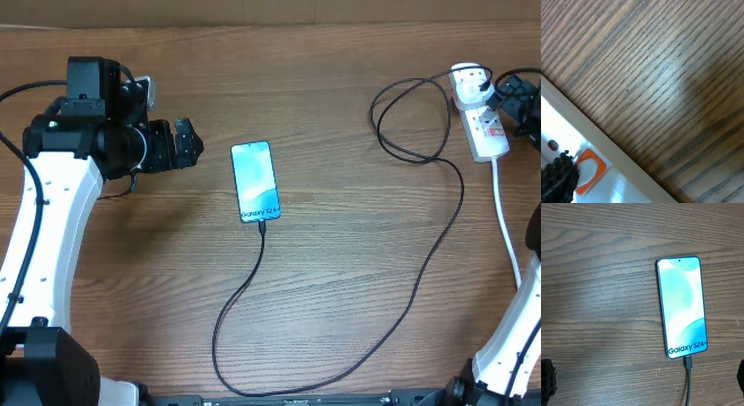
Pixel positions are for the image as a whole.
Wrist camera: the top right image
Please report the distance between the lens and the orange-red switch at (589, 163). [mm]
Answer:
111 millimeters
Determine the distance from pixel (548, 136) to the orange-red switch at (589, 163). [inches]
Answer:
1.1 inches
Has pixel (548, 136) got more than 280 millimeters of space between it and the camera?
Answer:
No
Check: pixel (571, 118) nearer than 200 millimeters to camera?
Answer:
Yes
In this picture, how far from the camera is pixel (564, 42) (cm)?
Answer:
13.5 centimeters
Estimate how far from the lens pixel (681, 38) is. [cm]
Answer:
10.7 centimeters
